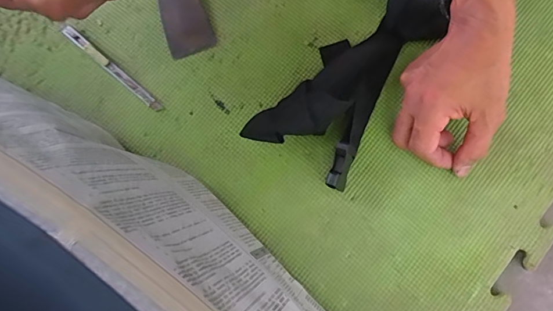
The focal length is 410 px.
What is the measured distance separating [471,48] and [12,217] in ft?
1.072

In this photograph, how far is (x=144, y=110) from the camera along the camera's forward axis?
45.2 centimetres

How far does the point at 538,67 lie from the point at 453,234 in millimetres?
193

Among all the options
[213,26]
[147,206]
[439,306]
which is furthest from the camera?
[213,26]

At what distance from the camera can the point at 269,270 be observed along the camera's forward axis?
0.347 metres

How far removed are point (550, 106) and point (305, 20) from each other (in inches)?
10.52

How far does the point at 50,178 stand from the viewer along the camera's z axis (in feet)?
0.914

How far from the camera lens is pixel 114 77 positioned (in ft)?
1.519

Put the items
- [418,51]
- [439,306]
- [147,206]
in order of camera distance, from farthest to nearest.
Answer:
[418,51]
[439,306]
[147,206]

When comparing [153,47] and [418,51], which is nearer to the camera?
[418,51]

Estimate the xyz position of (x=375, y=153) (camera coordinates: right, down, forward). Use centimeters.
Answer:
(9.9, -0.2, 39.7)

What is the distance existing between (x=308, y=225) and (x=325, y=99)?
0.397ft

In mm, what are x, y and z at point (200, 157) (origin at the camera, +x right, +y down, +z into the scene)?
(-72, 1, 435)

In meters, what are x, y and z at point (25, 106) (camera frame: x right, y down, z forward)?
(-0.194, -0.040, 0.371)

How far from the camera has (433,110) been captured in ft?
1.061

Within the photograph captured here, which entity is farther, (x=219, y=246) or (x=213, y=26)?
(x=213, y=26)

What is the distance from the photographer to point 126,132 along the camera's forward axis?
453 millimetres

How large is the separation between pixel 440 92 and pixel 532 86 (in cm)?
13.7

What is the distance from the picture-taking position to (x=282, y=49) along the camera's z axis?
0.435 meters

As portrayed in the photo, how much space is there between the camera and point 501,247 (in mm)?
358

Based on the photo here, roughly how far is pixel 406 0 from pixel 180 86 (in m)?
0.245

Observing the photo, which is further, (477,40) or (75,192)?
(477,40)

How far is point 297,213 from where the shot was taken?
1.315 feet
